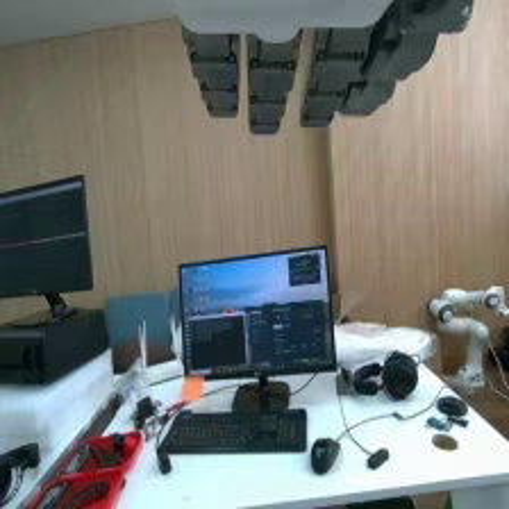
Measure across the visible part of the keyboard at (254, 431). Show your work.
True size ≈ 42.9 cm
Edge pixels: (168, 433), (305, 430)
Apparent size = √((305 - 168)² + (433 - 430)²) = 137 px
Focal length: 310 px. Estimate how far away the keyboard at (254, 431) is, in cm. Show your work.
Depth = focal length × true size / apparent size = 310 × 42.9 / 137 = 97.1 cm
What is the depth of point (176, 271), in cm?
281.1
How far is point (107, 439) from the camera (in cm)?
97.9
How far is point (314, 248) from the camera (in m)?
1.08
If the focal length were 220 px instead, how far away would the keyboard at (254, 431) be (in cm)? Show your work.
Depth = focal length × true size / apparent size = 220 × 42.9 / 137 = 68.9 cm
